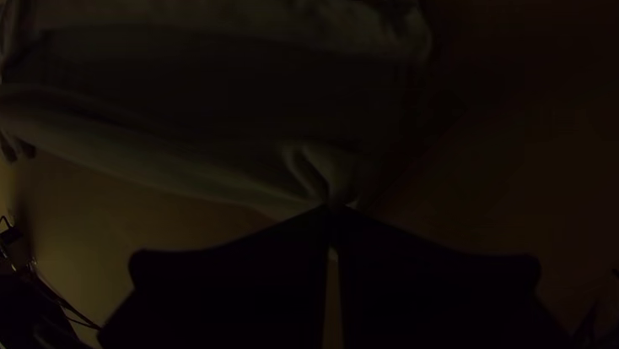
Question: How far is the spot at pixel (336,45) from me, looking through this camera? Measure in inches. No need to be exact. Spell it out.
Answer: five inches

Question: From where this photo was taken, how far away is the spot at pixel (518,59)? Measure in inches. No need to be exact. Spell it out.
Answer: six inches

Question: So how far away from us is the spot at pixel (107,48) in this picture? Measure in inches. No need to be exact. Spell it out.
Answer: six inches

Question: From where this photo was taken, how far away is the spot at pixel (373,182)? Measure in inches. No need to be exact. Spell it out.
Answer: six inches

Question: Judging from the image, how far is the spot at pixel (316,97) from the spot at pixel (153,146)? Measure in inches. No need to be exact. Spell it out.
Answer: five inches

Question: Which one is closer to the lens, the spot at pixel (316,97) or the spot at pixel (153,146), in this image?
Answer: the spot at pixel (316,97)

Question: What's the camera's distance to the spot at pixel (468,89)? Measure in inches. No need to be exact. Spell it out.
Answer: six inches

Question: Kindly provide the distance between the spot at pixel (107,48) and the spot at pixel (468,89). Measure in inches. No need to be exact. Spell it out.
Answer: ten inches

